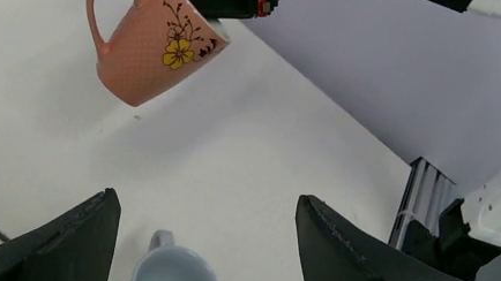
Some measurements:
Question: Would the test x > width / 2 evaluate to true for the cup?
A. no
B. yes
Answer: A

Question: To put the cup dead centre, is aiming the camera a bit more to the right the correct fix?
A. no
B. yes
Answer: A

